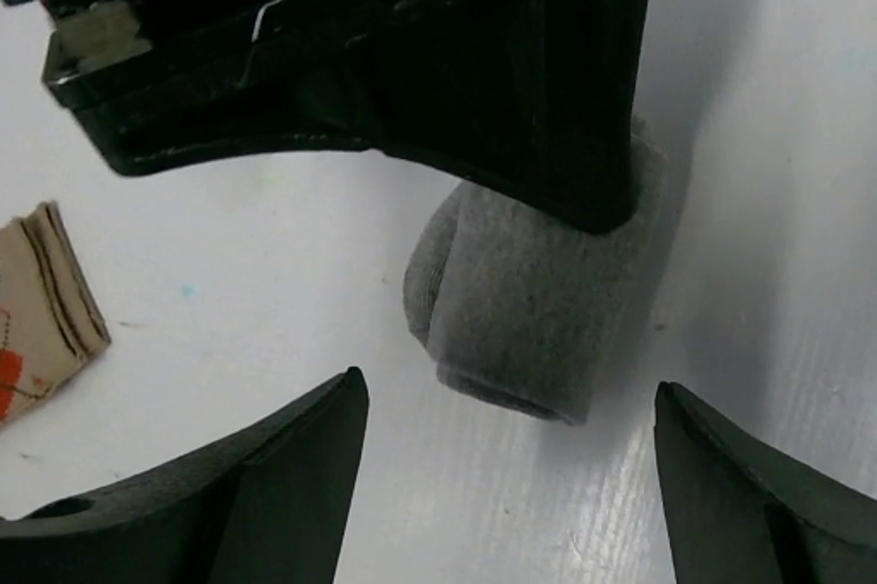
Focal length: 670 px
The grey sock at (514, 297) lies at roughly 17 cm from the camera.
